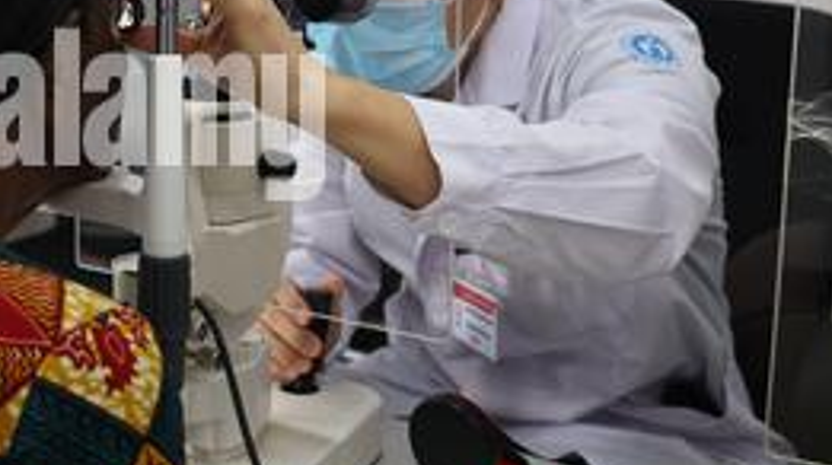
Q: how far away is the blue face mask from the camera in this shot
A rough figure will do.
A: About 7 ft.
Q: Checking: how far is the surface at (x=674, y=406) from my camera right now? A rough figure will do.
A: About 7 ft.
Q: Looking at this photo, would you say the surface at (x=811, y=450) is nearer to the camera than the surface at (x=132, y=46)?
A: No.
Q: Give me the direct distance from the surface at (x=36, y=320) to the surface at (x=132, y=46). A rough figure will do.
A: About 1 ft.
